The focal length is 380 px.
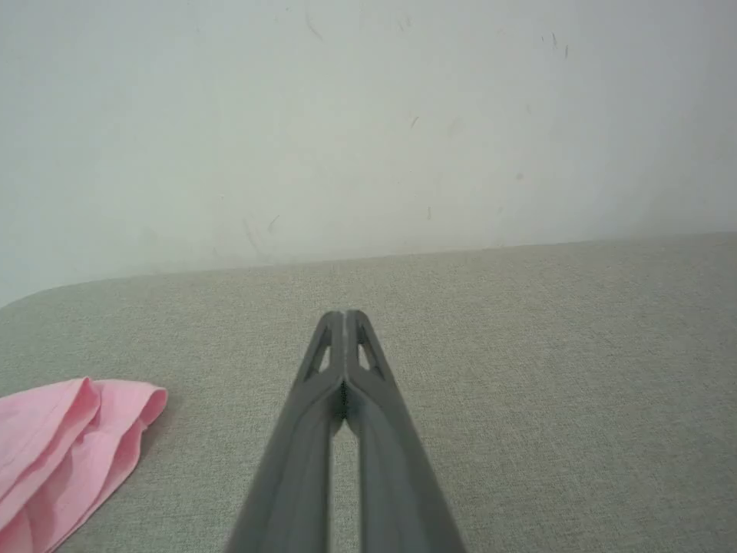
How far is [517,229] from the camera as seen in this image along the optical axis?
1.942 feet

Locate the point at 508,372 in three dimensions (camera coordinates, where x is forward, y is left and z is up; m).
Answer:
(0.276, -0.100, -0.069)

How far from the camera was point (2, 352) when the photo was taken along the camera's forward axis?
1.087 feet

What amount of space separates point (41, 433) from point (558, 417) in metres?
0.317

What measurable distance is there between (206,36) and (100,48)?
121mm

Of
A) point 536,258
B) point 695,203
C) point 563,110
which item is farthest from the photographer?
point 695,203

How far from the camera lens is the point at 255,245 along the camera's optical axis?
1.869ft

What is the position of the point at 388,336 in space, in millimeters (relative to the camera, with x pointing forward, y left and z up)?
(312, -16, -49)

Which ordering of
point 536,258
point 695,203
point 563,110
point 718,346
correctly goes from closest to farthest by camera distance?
point 718,346, point 536,258, point 563,110, point 695,203

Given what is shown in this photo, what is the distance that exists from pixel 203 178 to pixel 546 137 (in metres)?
0.466

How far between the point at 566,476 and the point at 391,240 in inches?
16.25

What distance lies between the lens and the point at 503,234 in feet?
1.951

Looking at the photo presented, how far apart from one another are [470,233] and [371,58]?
288mm

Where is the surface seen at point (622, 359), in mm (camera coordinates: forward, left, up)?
(285, -189, -61)

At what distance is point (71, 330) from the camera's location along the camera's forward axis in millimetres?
348

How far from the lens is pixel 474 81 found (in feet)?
1.504

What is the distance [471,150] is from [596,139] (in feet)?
0.568

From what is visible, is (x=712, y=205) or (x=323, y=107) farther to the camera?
(x=712, y=205)

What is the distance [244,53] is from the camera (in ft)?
1.374

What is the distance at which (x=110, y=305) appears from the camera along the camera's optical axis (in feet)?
1.259

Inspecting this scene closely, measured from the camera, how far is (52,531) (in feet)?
0.641

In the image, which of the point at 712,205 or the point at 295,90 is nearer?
the point at 295,90

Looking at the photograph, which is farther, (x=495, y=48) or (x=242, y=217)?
(x=242, y=217)
